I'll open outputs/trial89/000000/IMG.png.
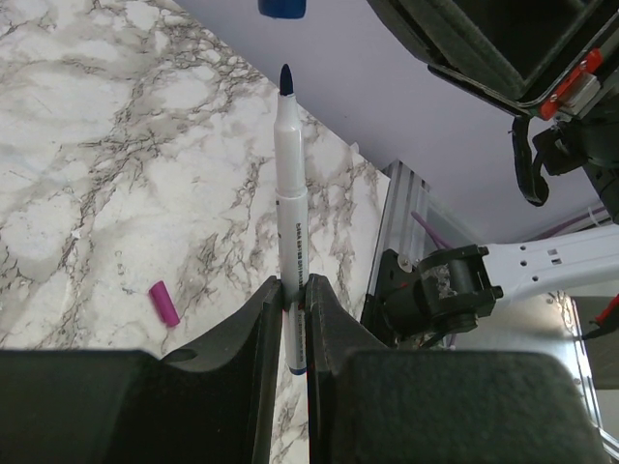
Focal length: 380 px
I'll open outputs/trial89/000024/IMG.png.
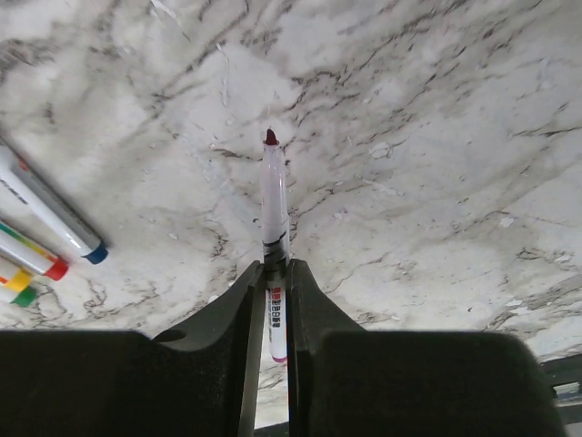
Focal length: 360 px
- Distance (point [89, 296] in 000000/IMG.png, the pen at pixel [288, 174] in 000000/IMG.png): 27 cm
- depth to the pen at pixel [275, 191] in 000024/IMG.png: 12 cm
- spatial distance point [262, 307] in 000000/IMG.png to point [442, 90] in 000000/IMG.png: 57 cm
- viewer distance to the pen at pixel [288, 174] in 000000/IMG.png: 11 cm
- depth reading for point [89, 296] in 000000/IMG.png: 31 cm
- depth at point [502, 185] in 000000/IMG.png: 67 cm
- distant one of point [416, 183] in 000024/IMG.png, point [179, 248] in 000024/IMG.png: Point [179, 248] in 000024/IMG.png
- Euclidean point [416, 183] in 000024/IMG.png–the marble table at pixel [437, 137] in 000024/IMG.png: 2 cm
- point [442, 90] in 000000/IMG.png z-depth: 57 cm
